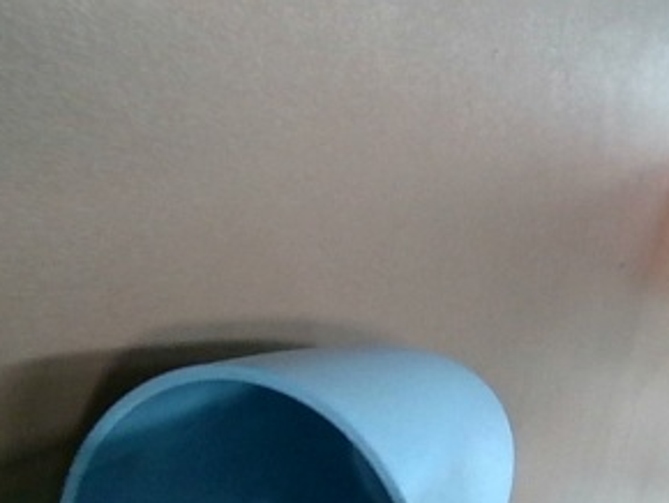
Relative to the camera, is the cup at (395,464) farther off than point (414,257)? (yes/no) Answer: No.
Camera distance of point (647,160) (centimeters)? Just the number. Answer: 53.8
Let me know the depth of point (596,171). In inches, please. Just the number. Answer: 17.7
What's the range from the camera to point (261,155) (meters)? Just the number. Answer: 0.212
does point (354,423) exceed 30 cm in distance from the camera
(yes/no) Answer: No.
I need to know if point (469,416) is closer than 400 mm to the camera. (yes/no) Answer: Yes.
